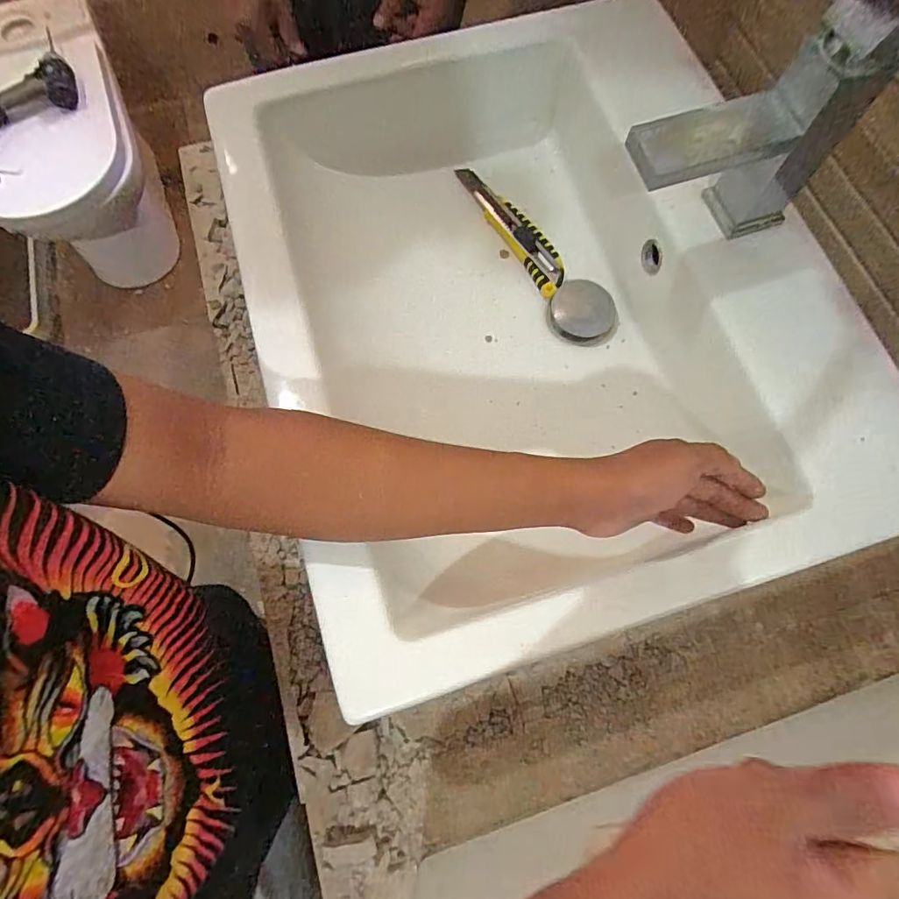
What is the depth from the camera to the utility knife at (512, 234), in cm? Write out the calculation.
Edge pixels: (459, 168), (553, 297)
True size parallel to the image plane: about 16.9 cm
Size in pixels = sqrt((553 - 459)^2 + (297 - 168)^2) = 160 px
Focal length: about 500 px
Distance = focal length * true size / size in pixels = 500 * 16.9 / 160 = 52.8 cm
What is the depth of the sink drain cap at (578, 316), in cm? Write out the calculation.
Edge pixels: (546, 312), (617, 312)
True size parallel to the image plane: about 7.1 cm
Size in pixels = 617 - 546 = 71 px
Distance = focal length * true size / size in pixels = 500 * 7.1 / 71 = 50.0 cm
